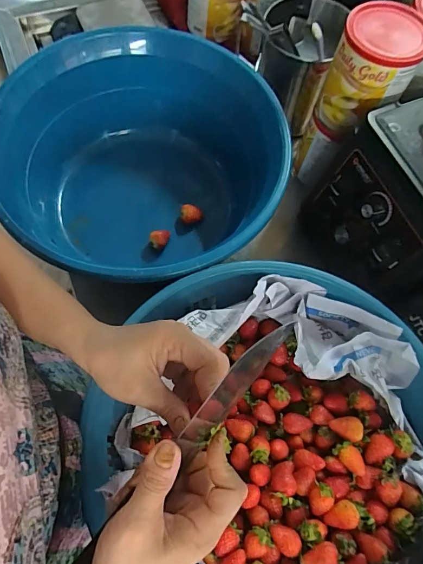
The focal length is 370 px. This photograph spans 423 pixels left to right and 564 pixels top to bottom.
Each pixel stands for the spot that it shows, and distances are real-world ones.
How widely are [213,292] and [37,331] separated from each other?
211 millimetres

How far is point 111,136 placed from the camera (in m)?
0.643

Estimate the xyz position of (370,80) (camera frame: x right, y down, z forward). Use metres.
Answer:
(0.182, -0.228, 0.475)

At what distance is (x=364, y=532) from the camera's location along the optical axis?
1.142 ft

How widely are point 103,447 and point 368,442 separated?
276mm

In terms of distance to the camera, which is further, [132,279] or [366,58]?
[366,58]

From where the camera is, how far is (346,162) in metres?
0.494

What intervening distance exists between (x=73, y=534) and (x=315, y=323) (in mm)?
333

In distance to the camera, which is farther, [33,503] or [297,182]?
[297,182]

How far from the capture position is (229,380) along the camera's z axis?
249mm

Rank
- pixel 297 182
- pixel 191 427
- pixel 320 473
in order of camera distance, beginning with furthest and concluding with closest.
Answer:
1. pixel 297 182
2. pixel 320 473
3. pixel 191 427

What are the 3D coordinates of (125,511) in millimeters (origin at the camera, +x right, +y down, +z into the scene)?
(-52, 138, 207)

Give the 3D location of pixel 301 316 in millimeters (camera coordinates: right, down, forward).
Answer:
(105, 45, 445)

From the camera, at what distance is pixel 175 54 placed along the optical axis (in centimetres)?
58.0

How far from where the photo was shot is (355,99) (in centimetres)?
50.0

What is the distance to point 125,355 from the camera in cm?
26.1

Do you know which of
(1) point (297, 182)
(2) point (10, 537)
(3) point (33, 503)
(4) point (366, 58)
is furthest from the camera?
(1) point (297, 182)

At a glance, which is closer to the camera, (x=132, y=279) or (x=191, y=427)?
(x=191, y=427)

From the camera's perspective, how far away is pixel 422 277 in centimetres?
45.9

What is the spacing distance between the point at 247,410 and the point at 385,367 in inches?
6.42

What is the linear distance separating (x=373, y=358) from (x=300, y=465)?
14.3 cm

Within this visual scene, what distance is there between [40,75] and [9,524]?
568 millimetres

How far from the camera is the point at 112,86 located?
0.602 m
